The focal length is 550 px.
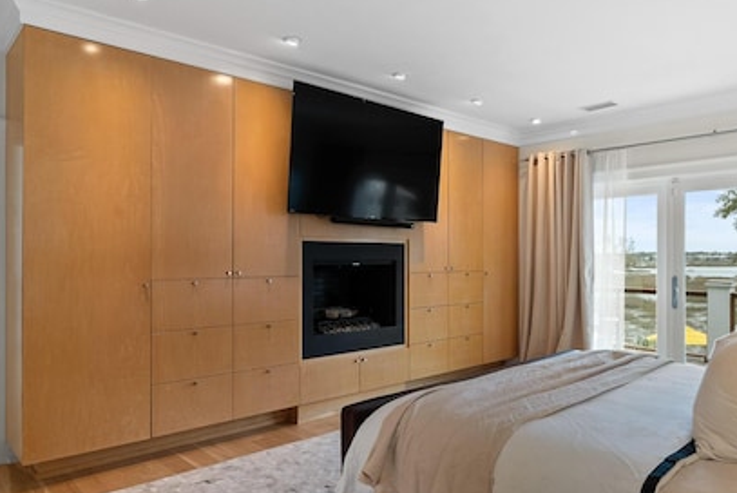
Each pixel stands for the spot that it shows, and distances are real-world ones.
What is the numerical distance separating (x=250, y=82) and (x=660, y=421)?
328 centimetres

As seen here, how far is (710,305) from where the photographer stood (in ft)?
14.9

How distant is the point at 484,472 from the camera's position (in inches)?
68.0

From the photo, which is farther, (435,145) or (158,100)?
(435,145)

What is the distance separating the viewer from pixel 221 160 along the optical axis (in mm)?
3762

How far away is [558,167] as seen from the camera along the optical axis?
18.0ft

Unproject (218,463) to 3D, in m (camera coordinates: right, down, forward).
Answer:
(-0.93, 1.35, 3.35)

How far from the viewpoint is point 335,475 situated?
3095 mm

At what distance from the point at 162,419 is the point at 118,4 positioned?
7.90 feet

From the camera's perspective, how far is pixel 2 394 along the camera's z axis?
3.35 metres

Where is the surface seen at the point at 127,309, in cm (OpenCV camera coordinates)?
(-143, 38, 332)

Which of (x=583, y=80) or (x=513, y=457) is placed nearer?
(x=513, y=457)

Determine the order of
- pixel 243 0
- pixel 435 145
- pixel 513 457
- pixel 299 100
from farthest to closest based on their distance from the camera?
1. pixel 435 145
2. pixel 299 100
3. pixel 243 0
4. pixel 513 457

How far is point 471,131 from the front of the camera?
17.9 feet

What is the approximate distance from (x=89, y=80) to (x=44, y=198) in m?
0.72

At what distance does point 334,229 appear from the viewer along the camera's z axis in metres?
4.40

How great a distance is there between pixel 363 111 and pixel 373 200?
2.26 ft

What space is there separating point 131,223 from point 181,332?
0.74 meters

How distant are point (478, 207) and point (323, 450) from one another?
2992 millimetres

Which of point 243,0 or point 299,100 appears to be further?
point 299,100

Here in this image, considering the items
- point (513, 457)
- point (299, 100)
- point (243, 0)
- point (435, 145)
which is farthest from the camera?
point (435, 145)

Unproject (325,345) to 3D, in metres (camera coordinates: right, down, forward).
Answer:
(-0.34, 0.79, 4.32)

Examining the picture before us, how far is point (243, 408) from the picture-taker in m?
3.80
